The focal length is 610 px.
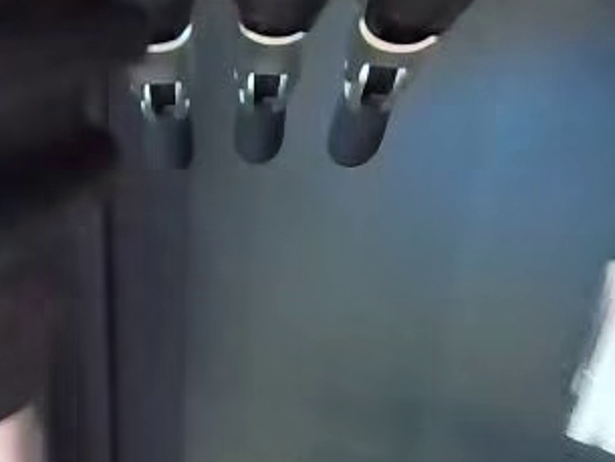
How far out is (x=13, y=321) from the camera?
6.2 centimetres

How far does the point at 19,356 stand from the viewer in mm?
65

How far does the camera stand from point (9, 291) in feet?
0.198

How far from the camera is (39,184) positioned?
0.058 metres

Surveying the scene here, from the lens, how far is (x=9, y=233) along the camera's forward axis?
5.7cm
